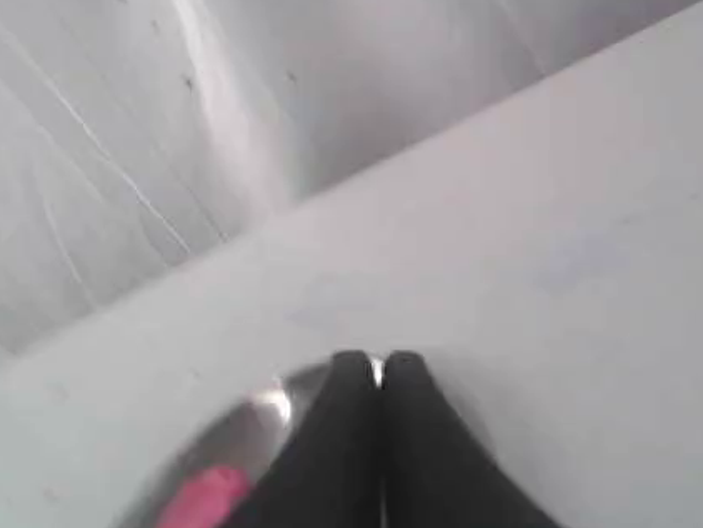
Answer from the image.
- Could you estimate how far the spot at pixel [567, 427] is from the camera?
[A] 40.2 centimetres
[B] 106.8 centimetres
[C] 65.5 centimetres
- [A]
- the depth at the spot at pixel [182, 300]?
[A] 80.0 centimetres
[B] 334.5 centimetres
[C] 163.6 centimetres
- [A]
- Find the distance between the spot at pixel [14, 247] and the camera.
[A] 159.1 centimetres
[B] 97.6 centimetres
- [B]
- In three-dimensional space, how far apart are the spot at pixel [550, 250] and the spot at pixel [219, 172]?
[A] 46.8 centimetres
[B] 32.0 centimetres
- [A]
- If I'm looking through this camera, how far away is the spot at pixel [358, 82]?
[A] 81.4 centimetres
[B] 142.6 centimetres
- [A]
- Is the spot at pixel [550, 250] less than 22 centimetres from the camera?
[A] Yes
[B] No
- [B]
